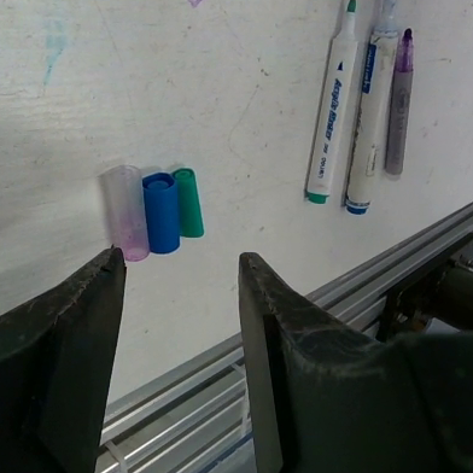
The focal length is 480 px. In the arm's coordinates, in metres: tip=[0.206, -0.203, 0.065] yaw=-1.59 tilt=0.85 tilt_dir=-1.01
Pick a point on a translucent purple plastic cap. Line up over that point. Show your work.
Translucent purple plastic cap: pixel (124, 211)
Where the gripper would land: (91, 208)
Offset right in the image ≈ 0.013 m
Offset up in the image ≈ -0.005 m
Image right, in the arm's axes = (cos(yaw), sin(yaw)) = (cos(-1.59), sin(-1.59)) = (-0.019, -1.000)
Image up, in the arm's axes = (-sin(yaw), cos(yaw)) = (1.000, -0.019)
Move = offset right * image right + offset up * image up = 0.013 * (-0.019, -1.000) + (-0.005) * (1.000, -0.019) = (-0.005, -0.013) m
New position = tip + move = (0.206, -0.203) + (-0.005, -0.013) = (0.201, -0.216) m
Distance to move = sqrt((-0.005)^2 + (-0.013)^2) = 0.014 m
Already lined up (within 0.02 m)? 0.014 < 0.02, so yes
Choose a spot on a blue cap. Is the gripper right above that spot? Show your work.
Blue cap: pixel (161, 214)
Where the gripper would land: (91, 208)
Offset right in the image ≈ 0.023 m
Offset up in the image ≈ -0.007 m
Image right, in the arm's axes = (cos(yaw), sin(yaw)) = (cos(-1.59), sin(-1.59)) = (-0.019, -1.000)
Image up, in the arm's axes = (-sin(yaw), cos(yaw)) = (1.000, -0.019)
Move = offset right * image right + offset up * image up = 0.023 * (-0.019, -1.000) + (-0.007) * (1.000, -0.019) = (-0.007, -0.023) m
New position = tip + move = (0.206, -0.203) + (-0.007, -0.023) = (0.199, -0.226) m
Distance to move = sqrt((-0.007)^2 + (-0.023)^2) = 0.024 m
Lined up (within 0.02 m)? 0.024 >= 0.02, so no
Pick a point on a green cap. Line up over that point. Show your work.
Green cap: pixel (188, 203)
Where the gripper would land: (91, 208)
Offset right in the image ≈ 0.040 m
Offset up in the image ≈ -0.007 m
Image right, in the arm's axes = (cos(yaw), sin(yaw)) = (cos(-1.59), sin(-1.59)) = (-0.019, -1.000)
Image up, in the arm's axes = (-sin(yaw), cos(yaw)) = (1.000, -0.019)
Move = offset right * image right + offset up * image up = 0.040 * (-0.019, -1.000) + (-0.007) * (1.000, -0.019) = (-0.008, -0.040) m
New position = tip + move = (0.206, -0.203) + (-0.008, -0.040) = (0.198, -0.243) m
Distance to move = sqrt((-0.008)^2 + (-0.040)^2) = 0.041 m
Already lined up (within 0.02 m)? 0.041 >= 0.02, so no
